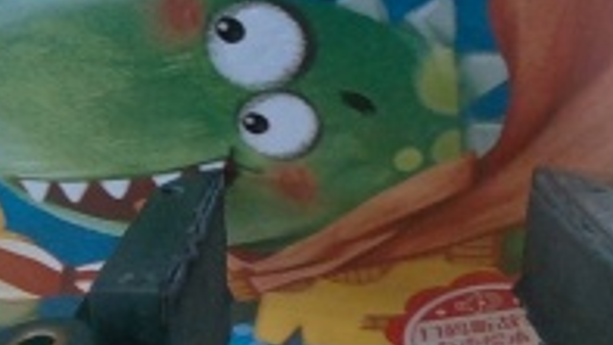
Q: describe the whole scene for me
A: Two dark gripper fingers reach in from the bottom left and the right, in front of a colorful cartoon illustration. The artwork shows a green toothy creature with big white eyes and an orange-red cape-like shape. There is also a red badge with text near the bottom right.
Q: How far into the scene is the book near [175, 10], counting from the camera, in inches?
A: 3.4
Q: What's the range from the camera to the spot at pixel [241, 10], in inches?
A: 3.4
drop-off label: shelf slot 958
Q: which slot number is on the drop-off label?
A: 958
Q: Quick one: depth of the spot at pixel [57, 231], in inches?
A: 4.2
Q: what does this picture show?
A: A close-up of a printed cartoon of a green, sharp-toothed creature, with dark gripper fingers in front of it.
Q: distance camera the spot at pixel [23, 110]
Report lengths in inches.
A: 3.7
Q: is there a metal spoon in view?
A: No, no spoon.
